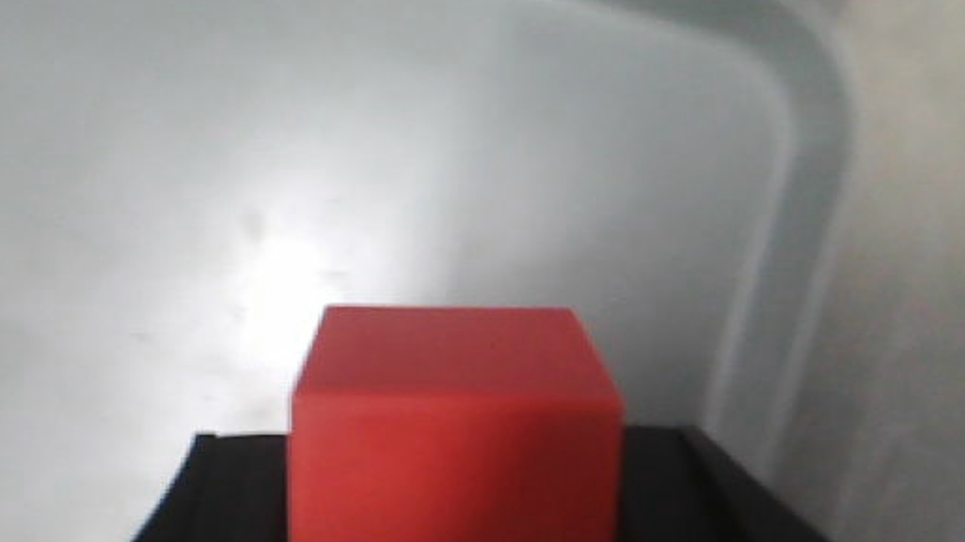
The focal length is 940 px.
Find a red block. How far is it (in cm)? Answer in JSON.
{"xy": [456, 433], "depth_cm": 9.7}
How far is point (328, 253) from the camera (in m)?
0.206
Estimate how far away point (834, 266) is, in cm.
20.4
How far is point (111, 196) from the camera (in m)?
0.206
